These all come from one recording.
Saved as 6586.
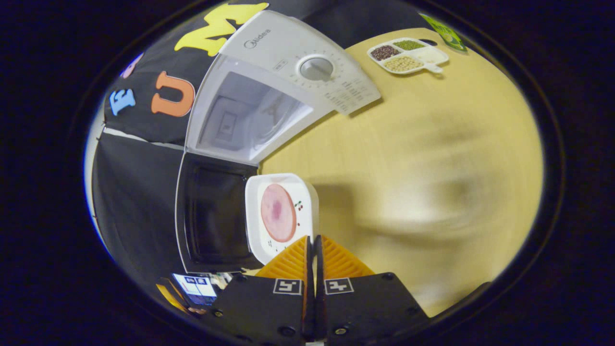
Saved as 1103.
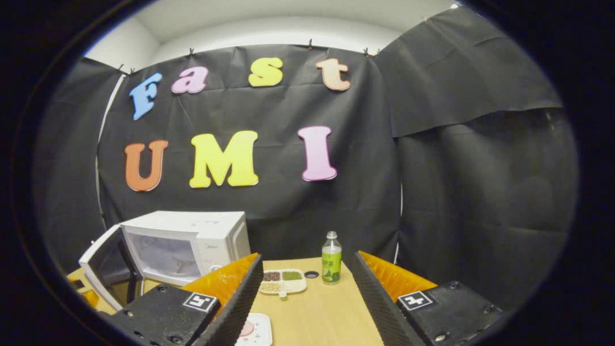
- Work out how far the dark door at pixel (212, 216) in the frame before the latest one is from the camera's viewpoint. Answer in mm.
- 341 millimetres
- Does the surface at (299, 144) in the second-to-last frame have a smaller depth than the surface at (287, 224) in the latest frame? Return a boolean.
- True
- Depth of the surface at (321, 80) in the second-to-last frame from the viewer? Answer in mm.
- 166 millimetres
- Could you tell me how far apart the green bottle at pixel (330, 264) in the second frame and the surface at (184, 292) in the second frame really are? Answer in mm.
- 559 millimetres
